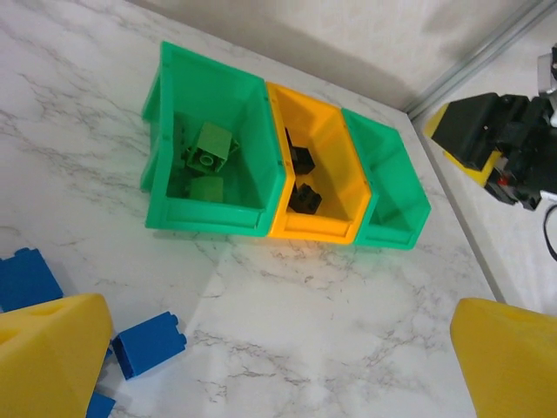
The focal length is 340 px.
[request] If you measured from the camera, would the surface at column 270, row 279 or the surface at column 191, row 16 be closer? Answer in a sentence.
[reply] Comparing the surface at column 270, row 279 and the surface at column 191, row 16, the smaller distance from the camera belongs to the surface at column 270, row 279.
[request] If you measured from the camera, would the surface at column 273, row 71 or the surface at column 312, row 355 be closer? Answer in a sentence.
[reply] Comparing the surface at column 273, row 71 and the surface at column 312, row 355, the smaller distance from the camera belongs to the surface at column 312, row 355.
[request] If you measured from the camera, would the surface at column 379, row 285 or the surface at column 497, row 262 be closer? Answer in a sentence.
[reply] Comparing the surface at column 379, row 285 and the surface at column 497, row 262, the smaller distance from the camera belongs to the surface at column 379, row 285.
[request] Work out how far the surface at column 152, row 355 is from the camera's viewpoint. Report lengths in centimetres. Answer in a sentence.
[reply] Relative to the camera, the surface at column 152, row 355 sits at a depth of 23.8 cm.
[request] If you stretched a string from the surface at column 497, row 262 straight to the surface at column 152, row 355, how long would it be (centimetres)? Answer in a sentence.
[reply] The real-world distance between the surface at column 497, row 262 and the surface at column 152, row 355 is approximately 65.9 cm.
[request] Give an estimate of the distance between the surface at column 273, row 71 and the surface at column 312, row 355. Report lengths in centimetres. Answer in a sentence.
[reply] The vector from the surface at column 273, row 71 to the surface at column 312, row 355 has a length of 44.1 cm.
